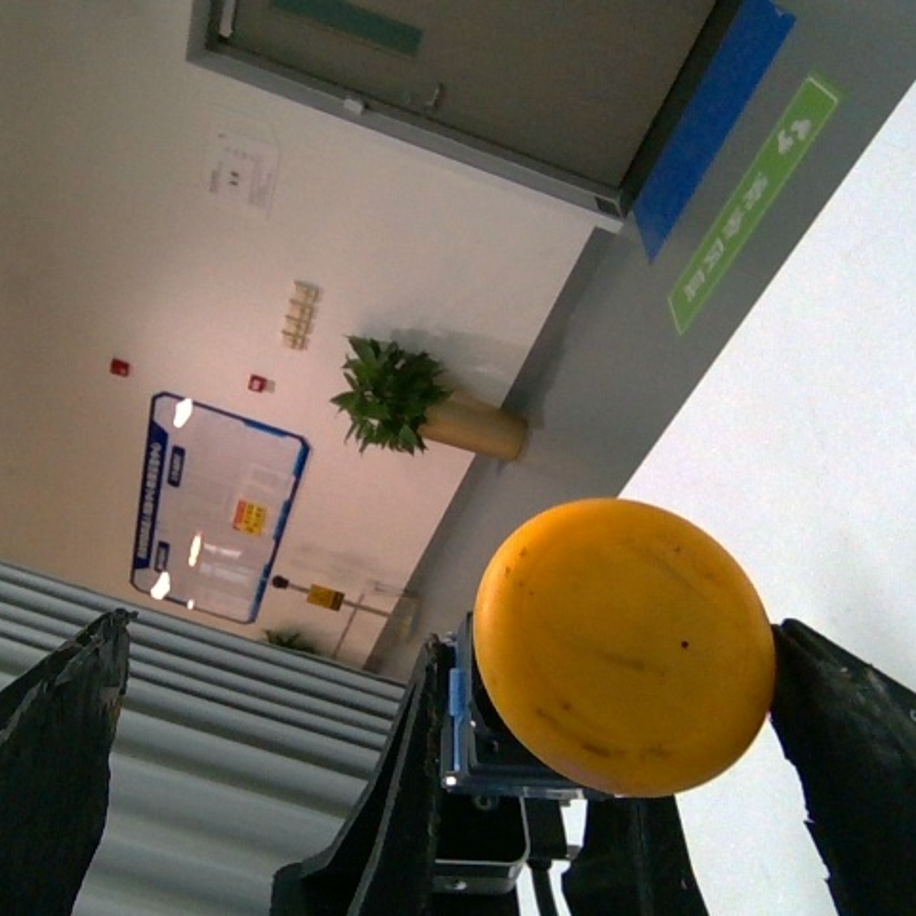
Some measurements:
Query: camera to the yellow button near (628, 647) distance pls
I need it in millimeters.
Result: 89
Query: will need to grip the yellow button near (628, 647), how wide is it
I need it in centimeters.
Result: 3.6
